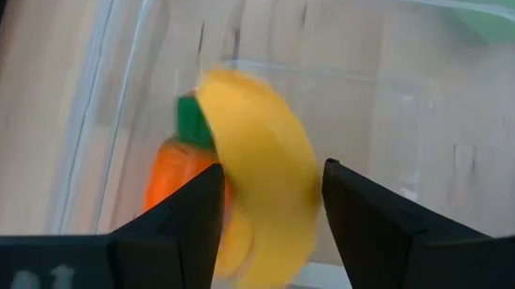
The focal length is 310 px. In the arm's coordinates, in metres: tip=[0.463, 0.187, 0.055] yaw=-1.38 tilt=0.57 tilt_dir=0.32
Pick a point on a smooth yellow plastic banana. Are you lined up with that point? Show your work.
Smooth yellow plastic banana: at (262, 142)
Spot straight below the gripper: (271, 175)
Offset right in the image ≈ -0.002 m
Offset up in the image ≈ 0.006 m
Image right, in the arm's axes = (cos(yaw), sin(yaw)) = (cos(-1.38), sin(-1.38)) = (0.190, -0.982)
Image up, in the arm's axes = (-sin(yaw), cos(yaw)) = (0.982, 0.190)
Move = offset right · image right + offset up · image up = -0.002 · (0.190, -0.982) + 0.006 · (0.982, 0.190) = (0.006, 0.003) m
Goal = tip + move = (0.463, 0.187) + (0.006, 0.003) = (0.469, 0.190) m
Distance to move = √(0.006² + 0.003²) = 0.007 m
Lined up (within 0.02 m)? 0.007 < 0.02, so yes
